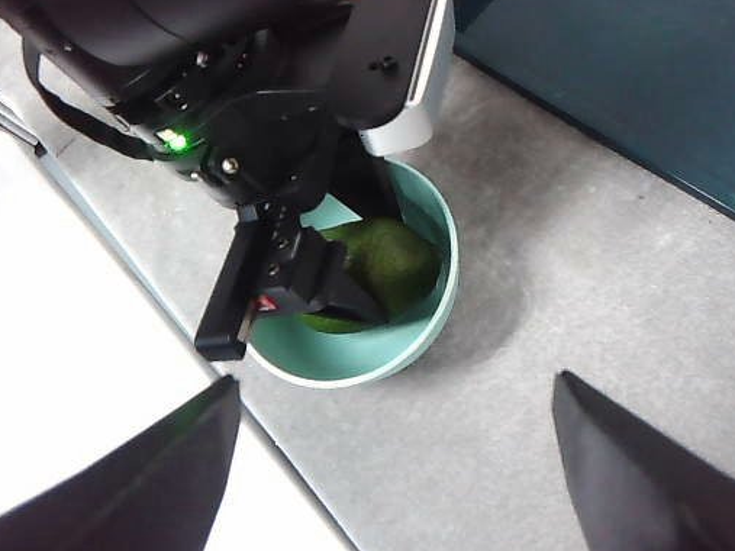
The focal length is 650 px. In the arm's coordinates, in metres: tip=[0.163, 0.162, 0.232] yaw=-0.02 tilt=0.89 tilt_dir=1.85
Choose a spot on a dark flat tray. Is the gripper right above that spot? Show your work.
Dark flat tray: at (661, 36)
Going straight down, the gripper lands at: (547, 495)
Gap right in the picture ≈ 0.085 m
Gap up in the picture ≈ 0.236 m
Picture right, in the arm's axes = (cos(yaw), sin(yaw)) = (cos(-0.02), sin(-0.02)) = (1.000, -0.020)
Picture up, in the arm's axes = (-sin(yaw), cos(yaw)) = (0.020, 1.000)
Move = gap right · picture right + gap up · picture up = 0.085 · (1.000, -0.020) + 0.236 · (0.020, 1.000) = (0.090, 0.234) m
Goal = tip + move = (0.163, 0.162) + (0.090, 0.234) = (0.253, 0.396) m
Distance to move = √(0.090² + 0.234²) = 0.251 m
Lined up (within 0.02 m)? 0.251 ≥ 0.02, so no
